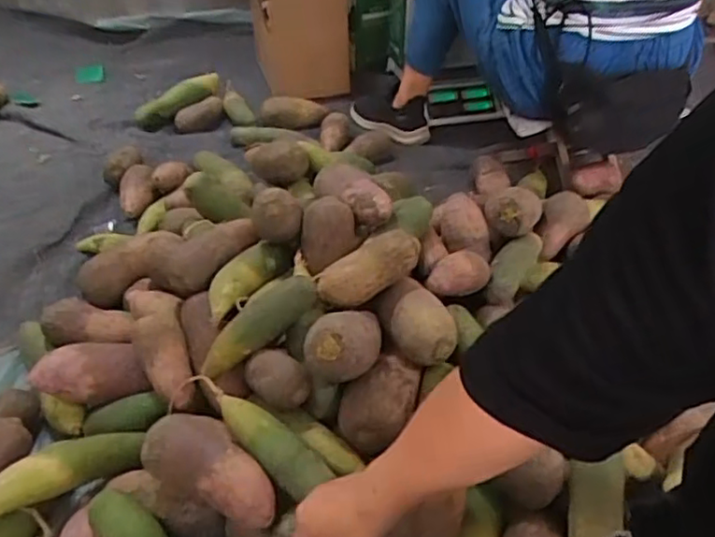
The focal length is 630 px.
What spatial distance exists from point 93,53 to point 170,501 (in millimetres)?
1817

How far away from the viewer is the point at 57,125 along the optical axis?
1589 millimetres

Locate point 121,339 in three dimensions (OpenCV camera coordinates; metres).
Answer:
(-0.333, 0.100, 0.898)

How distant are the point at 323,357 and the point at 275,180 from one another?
0.621 meters

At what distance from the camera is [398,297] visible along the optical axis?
0.791m

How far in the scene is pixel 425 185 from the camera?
137.2 centimetres

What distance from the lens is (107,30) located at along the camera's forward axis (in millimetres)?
2246

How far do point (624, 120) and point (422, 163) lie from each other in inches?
17.67

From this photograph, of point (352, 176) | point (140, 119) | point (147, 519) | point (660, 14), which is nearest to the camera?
point (147, 519)

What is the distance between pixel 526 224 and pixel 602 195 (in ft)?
1.243

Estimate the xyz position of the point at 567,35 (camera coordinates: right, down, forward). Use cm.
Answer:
(35.6, -39.4, 106.0)

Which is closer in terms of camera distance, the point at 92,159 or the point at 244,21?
the point at 92,159

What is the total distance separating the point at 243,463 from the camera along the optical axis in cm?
66.3

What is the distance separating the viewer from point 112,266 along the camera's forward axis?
1.027 metres

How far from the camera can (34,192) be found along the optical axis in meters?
1.379

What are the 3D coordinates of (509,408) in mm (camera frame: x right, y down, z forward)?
(91, 83, 374)

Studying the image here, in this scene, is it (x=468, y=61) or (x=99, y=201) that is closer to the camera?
(x=99, y=201)

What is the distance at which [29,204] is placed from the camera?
1.339m

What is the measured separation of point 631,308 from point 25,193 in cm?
139.9

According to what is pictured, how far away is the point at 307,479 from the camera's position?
0.671 metres

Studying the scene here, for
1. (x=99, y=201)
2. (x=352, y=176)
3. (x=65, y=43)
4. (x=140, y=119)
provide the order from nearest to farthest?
1. (x=352, y=176)
2. (x=99, y=201)
3. (x=140, y=119)
4. (x=65, y=43)

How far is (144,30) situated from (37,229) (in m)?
1.237

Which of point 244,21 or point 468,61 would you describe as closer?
point 468,61
